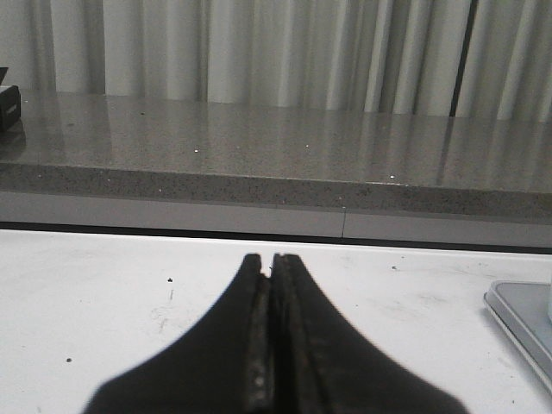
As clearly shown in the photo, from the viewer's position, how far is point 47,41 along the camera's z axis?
1127 millimetres

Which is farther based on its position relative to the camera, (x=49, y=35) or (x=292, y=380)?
(x=49, y=35)

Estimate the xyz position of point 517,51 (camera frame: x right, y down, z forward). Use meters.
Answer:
(0.633, -0.359, 1.120)

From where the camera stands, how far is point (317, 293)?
0.098 m

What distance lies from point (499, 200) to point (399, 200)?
0.134 meters

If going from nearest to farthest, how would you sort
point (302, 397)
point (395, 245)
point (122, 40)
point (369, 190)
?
point (302, 397) → point (369, 190) → point (395, 245) → point (122, 40)

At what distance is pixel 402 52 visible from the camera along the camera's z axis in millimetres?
1146

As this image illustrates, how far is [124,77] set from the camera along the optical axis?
1.137 meters

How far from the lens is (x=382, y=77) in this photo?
115.6 centimetres

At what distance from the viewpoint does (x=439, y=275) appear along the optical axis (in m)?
0.537

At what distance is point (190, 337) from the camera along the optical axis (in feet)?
0.249

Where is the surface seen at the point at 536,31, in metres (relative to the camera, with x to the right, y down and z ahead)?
(0.688, -0.415, 1.130)

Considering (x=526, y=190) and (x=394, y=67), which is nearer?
(x=526, y=190)

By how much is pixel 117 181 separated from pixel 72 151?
0.116 meters

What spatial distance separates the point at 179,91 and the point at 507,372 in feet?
3.305

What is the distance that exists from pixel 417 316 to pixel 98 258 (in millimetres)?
381

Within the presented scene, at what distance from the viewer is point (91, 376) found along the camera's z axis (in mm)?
346

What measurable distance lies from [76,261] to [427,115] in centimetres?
97.2

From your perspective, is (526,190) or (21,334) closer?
(21,334)

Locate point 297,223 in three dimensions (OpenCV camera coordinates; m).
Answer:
(0.030, 0.051, 0.602)

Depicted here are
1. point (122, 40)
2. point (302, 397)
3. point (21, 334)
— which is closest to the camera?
point (302, 397)

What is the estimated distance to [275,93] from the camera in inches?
45.75

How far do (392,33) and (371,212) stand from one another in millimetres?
725
